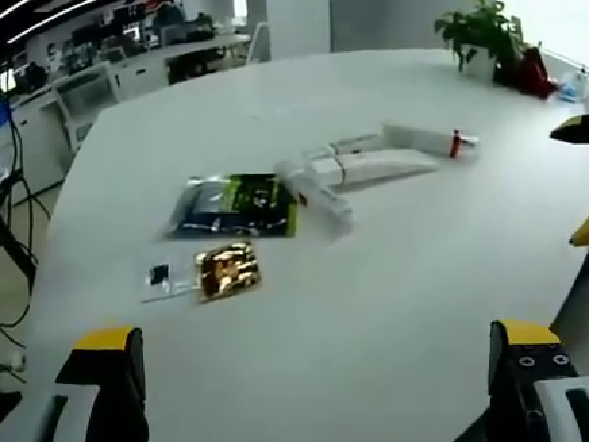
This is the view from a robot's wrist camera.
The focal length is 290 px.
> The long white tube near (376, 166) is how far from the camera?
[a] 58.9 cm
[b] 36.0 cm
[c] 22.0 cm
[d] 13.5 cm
b
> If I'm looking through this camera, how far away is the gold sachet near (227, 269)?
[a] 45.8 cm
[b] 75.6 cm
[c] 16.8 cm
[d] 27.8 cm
d
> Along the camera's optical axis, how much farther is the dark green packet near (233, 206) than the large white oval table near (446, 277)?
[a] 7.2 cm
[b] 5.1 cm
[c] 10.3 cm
c
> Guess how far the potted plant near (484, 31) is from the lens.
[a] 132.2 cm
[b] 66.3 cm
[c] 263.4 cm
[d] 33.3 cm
b
